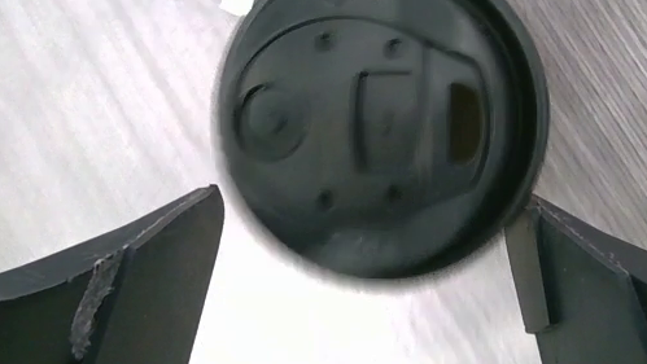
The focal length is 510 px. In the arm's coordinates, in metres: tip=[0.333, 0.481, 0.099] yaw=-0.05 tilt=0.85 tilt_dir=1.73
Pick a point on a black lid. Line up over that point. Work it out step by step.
Black lid: pixel (384, 110)
Where the gripper would land: (363, 204)
Offset right in the picture ≈ 0.012 m
Offset up in the picture ≈ 0.027 m
Picture right, in the arm's axes = (cos(yaw), sin(yaw)) = (cos(-0.05), sin(-0.05)) = (0.999, -0.050)
Picture up, in the arm's axes = (-sin(yaw), cos(yaw)) = (0.050, 0.999)
Move = offset right × picture right + offset up × picture up = 0.012 × (0.999, -0.050) + 0.027 × (0.050, 0.999) = (0.013, 0.026) m
Goal = tip + move = (0.333, 0.481) + (0.013, 0.026) = (0.346, 0.507) m
Distance to move = √(0.013² + 0.026²) = 0.029 m
Lined up already (within 0.02 m)? 0.029 ≥ 0.02, so no
